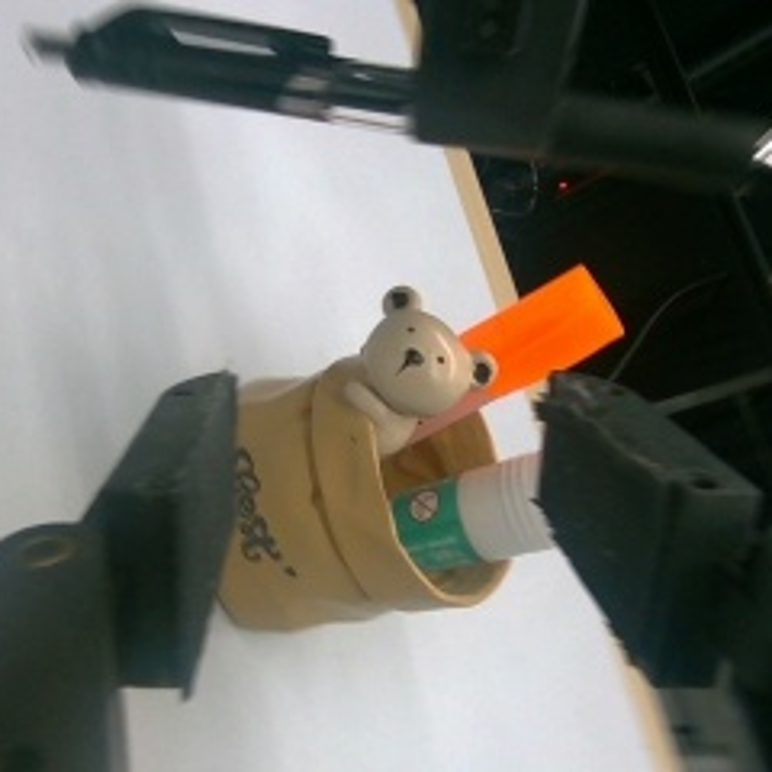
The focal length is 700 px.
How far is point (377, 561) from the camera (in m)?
0.18
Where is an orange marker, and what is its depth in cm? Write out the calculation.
Position in the image: (538, 329)
Endpoints: (487, 320), (527, 387)
Span in pixels = sqrt((527 - 487)^2 + (387 - 320)^2) = 78 px
Real span: about 2.2 cm
Distance = focal length * real span / span in pixels = 700 * 2.2 / 78 = 19.7 cm
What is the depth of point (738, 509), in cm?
6.8
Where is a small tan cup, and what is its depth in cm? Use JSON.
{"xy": [291, 516], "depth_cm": 19.0}
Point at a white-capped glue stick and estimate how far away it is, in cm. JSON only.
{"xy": [468, 509], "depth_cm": 18.5}
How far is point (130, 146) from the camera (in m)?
0.26
